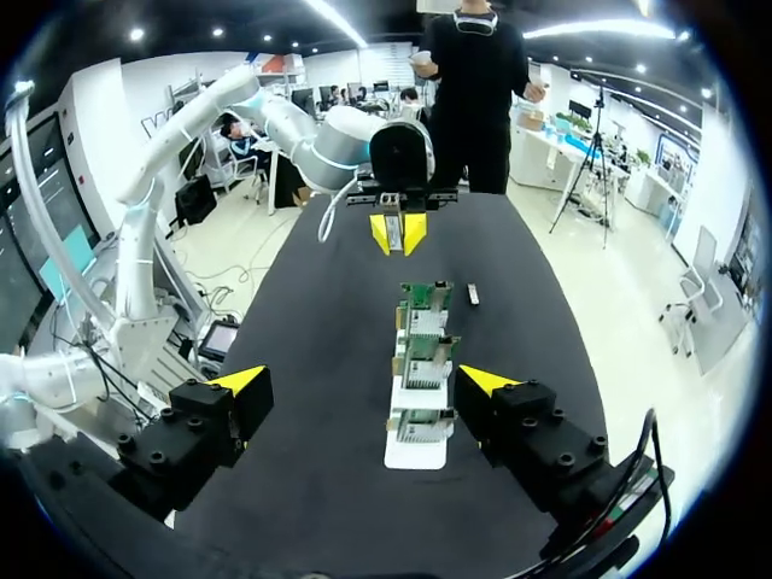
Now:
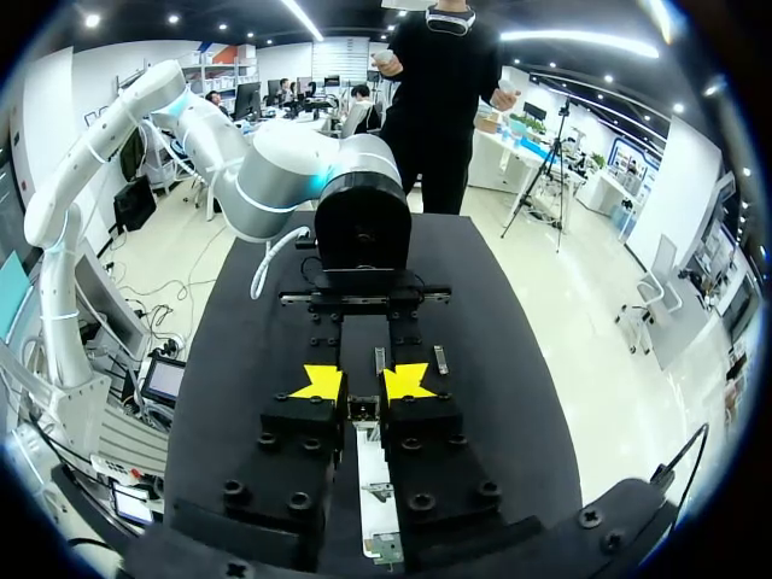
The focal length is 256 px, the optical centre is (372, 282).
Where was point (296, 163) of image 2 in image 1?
[358, 132]
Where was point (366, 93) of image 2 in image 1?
[414, 96]
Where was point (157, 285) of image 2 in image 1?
[218, 270]
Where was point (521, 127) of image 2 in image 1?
[567, 125]
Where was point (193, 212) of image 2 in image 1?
[254, 208]
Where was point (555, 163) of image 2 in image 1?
[597, 157]
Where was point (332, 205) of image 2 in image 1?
[379, 138]
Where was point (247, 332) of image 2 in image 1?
[312, 271]
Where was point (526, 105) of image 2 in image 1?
[571, 103]
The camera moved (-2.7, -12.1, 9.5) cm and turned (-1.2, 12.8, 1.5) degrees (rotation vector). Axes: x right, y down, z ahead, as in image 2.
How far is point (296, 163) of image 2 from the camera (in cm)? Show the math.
In image 1: (358, 132)
Lens distortion: too large to triangulate
Depth by eye ≈ 26.5 cm
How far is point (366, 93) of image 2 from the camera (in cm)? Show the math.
In image 1: (414, 96)
Lens distortion: too large to triangulate
Depth by eye ≈ 233.4 cm
